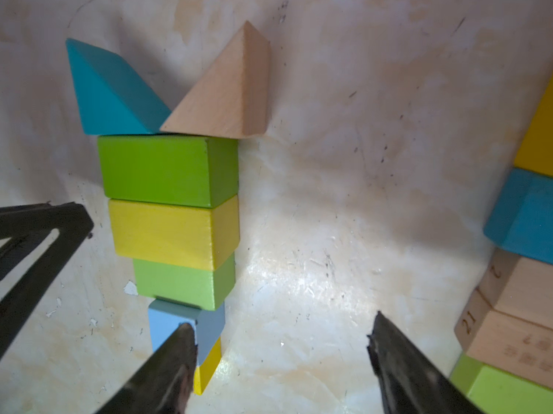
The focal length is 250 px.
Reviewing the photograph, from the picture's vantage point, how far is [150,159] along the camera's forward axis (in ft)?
0.378

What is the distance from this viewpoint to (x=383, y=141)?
0.367 feet

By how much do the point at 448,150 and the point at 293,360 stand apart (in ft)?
0.459

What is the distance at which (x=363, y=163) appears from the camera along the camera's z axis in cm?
11.7

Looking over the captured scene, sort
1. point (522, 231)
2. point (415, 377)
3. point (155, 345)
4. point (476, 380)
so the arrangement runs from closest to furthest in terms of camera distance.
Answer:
point (415, 377)
point (522, 231)
point (476, 380)
point (155, 345)

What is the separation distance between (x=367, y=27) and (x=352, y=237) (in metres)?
0.090

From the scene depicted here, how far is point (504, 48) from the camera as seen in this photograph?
91mm

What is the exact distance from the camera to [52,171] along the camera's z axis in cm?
17.7

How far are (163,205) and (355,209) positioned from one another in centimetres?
9.4

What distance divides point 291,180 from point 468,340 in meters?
0.107

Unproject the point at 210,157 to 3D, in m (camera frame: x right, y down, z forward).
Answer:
(-0.029, -0.020, 0.109)

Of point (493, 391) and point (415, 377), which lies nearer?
point (415, 377)

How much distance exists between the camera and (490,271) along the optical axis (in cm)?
11.0

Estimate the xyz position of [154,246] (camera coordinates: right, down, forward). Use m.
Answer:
(-0.061, 0.018, 0.127)

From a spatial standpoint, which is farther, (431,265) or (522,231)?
(431,265)

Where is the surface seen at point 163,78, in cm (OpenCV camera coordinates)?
(-6.2, -6.6, 13.5)

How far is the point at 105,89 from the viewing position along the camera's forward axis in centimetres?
11.3

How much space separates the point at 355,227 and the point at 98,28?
0.575 ft

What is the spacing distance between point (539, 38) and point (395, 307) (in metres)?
0.122

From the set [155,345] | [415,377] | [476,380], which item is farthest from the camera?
[155,345]

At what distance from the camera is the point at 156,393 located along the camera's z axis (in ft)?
0.243

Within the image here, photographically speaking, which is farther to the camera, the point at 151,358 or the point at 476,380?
the point at 476,380

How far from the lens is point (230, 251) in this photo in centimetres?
13.6
